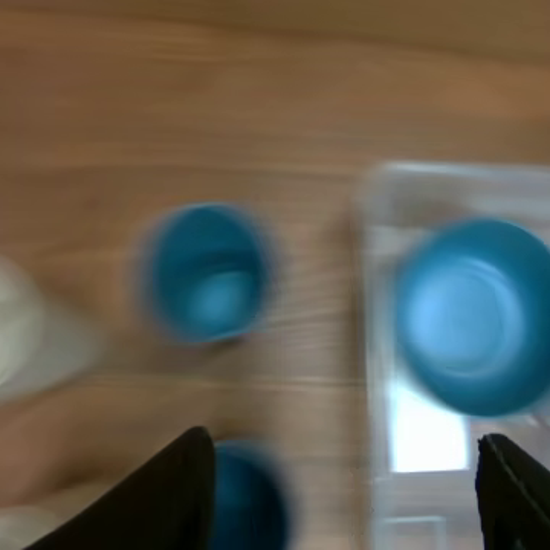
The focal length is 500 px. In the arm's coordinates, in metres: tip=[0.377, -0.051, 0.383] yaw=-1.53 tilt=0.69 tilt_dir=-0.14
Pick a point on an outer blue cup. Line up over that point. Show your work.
Outer blue cup: pixel (207, 265)
Where the gripper would land: (287, 398)
Error right in the image: about -0.073 m
Error up in the image: about 0.109 m
Image right, in the arm's axes = (cos(yaw), sin(yaw)) = (cos(-1.53), sin(-1.53)) = (0.041, -0.999)
Image up, in the arm's axes = (-sin(yaw), cos(yaw)) = (0.999, 0.041)
Move = error right * image right + error up * image up = -0.073 * (0.041, -0.999) + 0.109 * (0.999, 0.041) = (0.106, 0.077) m
Target = tip + move = (0.377, -0.051) + (0.106, 0.077) = (0.483, 0.026) m
Distance to move = sqrt(0.106^2 + 0.077^2) = 0.131 m
Already lined up (within 0.02 m)? 0.131 >= 0.02, so no
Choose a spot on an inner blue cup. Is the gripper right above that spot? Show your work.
Inner blue cup: pixel (486, 303)
Where the gripper would land: (287, 398)
Error right in the image: about 0.188 m
Error up in the image: about 0.093 m
Image right, in the arm's axes = (cos(yaw), sin(yaw)) = (cos(-1.53), sin(-1.53)) = (0.041, -0.999)
Image up, in the arm's axes = (-sin(yaw), cos(yaw)) = (0.999, 0.041)
Move = error right * image right + error up * image up = 0.188 * (0.041, -0.999) + 0.093 * (0.999, 0.041) = (0.101, -0.184) m
Target = tip + move = (0.377, -0.051) + (0.101, -0.184) = (0.478, -0.235) m
Distance to move = sqrt(0.101^2 + (-0.184)^2) = 0.210 m
Lined up (within 0.02 m)? 0.210 >= 0.02, so no
